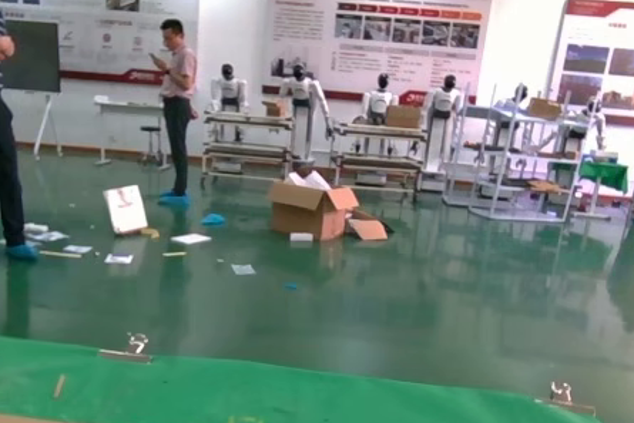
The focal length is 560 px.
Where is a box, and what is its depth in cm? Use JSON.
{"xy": [301, 208], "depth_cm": 438.9}
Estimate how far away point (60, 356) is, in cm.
75.6
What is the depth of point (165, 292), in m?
3.237
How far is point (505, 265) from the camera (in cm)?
392.5
